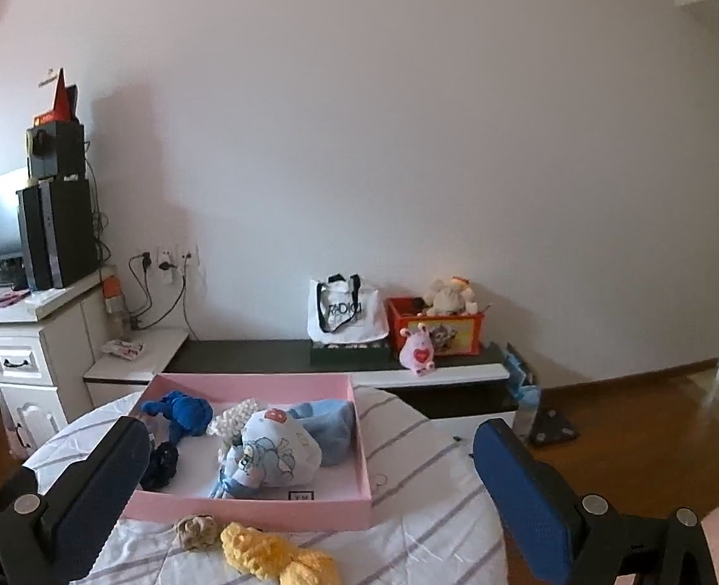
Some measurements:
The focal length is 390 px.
Q1. need distance the low bench at (241, 358) to the pink tray at (251, 513)
Give it in m. Format: JSON
A1. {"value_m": 1.17}

Q2. need distance point (511, 109) to the beige scrunchie at (196, 531)
Give it in m. Format: JSON
A2. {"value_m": 1.77}

Q3. need distance point (225, 444) to point (12, 276)
Give it in m. Format: JSON
A3. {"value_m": 1.61}

Q4. need distance point (584, 407) to point (524, 319)
Give it in m. Format: JSON
A4. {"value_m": 0.71}

Q5. need distance point (289, 119) to point (425, 372)
Give it in m. Format: JSON
A5. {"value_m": 1.08}

Q6. Depth reading at the beige scrunchie at (196, 531), in m? Format: JSON
A6. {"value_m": 0.28}

Q7. What's the z-distance of the pink tray at (251, 513) from the camera, in m? Format: JSON
A7. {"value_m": 0.31}

Q8. What depth would a depth sensor at the camera report for point (425, 372), in m? Format: JSON
A8. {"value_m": 1.36}

